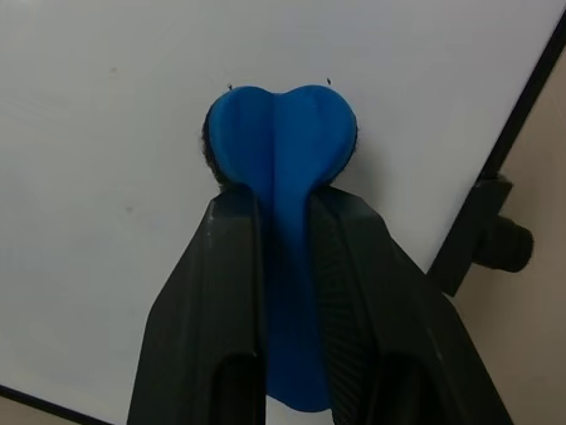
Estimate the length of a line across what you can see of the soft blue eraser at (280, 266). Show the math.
Actual span: about 6.2 cm
Edge pixels: (280, 93), (280, 401)
Apparent span = 401 - 93 = 308 px
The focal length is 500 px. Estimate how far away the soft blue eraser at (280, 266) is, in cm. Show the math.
Depth = focal length * actual span / apparent span = 500 * 6.2 / 308 = 10.1 cm
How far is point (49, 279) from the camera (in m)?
0.14
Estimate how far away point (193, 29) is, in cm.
12.1
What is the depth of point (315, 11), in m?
0.12
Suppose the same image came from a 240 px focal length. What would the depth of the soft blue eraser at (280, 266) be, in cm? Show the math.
Depth = focal length * actual span / apparent span = 240 * 6.2 / 308 = 4.8 cm
